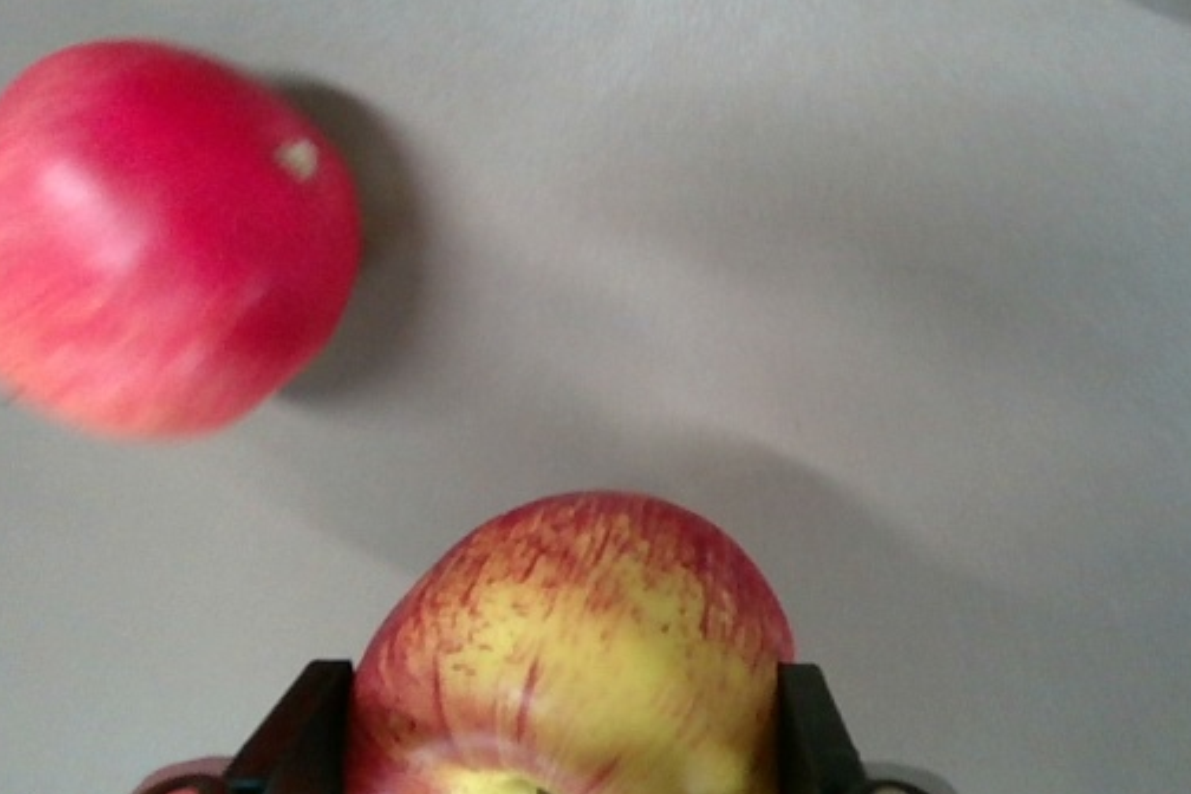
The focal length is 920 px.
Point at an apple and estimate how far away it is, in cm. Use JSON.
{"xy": [563, 714], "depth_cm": 12.6}
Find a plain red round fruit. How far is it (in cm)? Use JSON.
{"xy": [142, 230], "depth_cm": 15.6}
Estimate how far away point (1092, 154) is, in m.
0.183
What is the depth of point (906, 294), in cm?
19.8
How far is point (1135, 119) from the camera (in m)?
0.179
